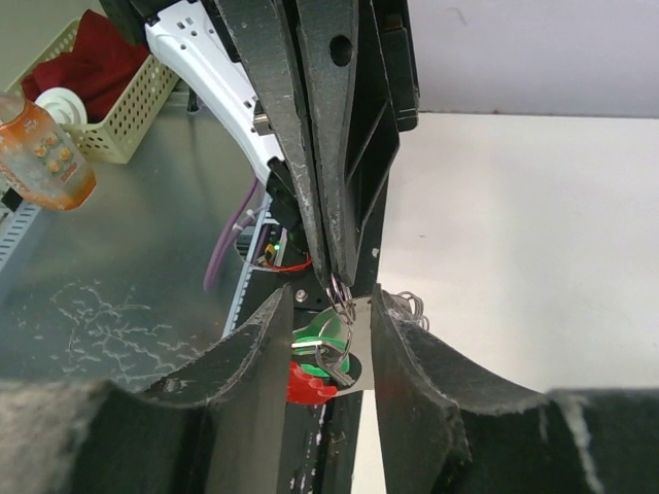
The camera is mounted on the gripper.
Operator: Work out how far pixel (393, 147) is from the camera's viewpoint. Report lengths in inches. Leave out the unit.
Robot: 7.7
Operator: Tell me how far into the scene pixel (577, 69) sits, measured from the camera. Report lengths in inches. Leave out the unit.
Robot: 25.3
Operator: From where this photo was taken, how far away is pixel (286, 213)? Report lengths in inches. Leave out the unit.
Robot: 17.8
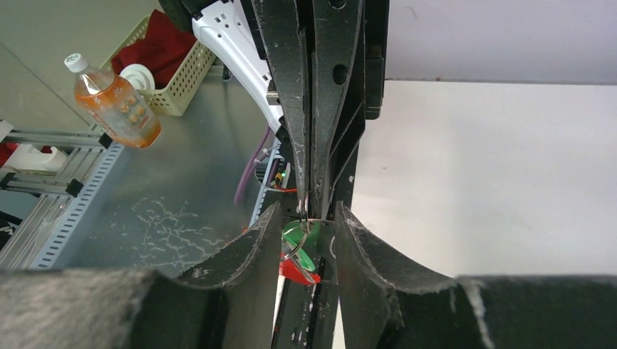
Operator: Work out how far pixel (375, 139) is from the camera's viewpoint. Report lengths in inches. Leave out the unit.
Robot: 23.7
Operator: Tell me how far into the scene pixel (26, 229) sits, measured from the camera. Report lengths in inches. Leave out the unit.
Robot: 23.1
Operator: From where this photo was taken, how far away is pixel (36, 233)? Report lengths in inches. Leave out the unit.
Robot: 22.9
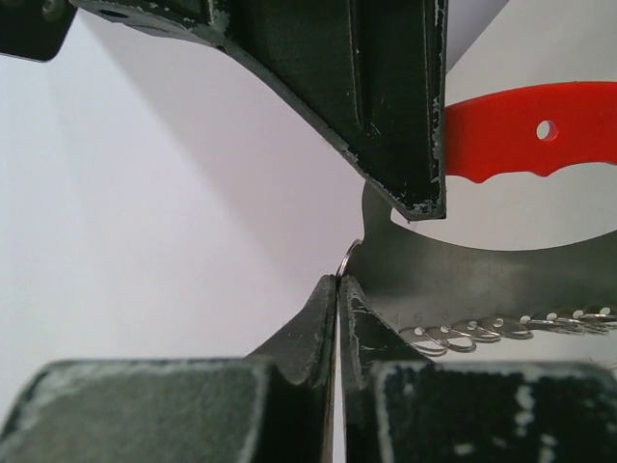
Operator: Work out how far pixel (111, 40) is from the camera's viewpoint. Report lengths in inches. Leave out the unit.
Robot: 32.4
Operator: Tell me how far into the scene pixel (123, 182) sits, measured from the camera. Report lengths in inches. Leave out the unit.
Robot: 29.9
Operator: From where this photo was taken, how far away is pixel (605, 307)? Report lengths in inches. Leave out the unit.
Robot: 5.8
